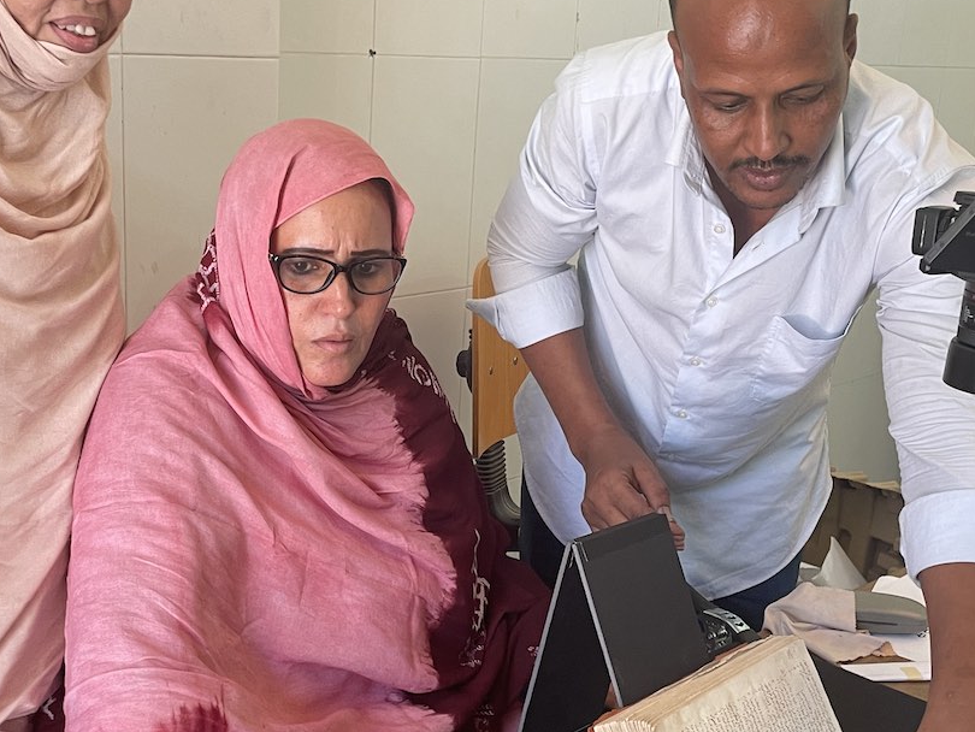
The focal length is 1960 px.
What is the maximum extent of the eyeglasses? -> 0.12 m or so.
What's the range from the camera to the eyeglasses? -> Close to 1.84 m.
